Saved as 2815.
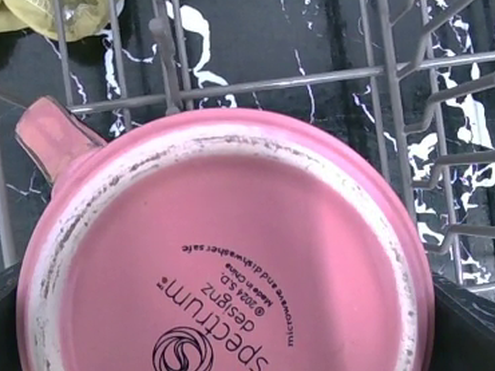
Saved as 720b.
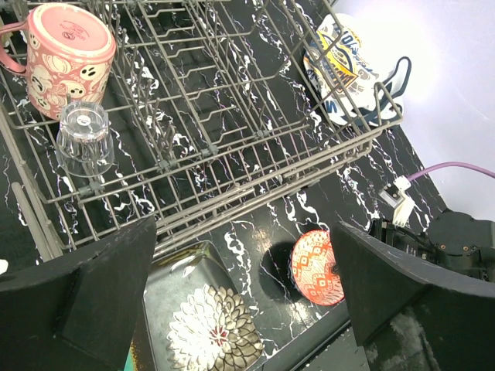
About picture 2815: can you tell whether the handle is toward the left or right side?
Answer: Left.
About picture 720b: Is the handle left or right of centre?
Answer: Left.
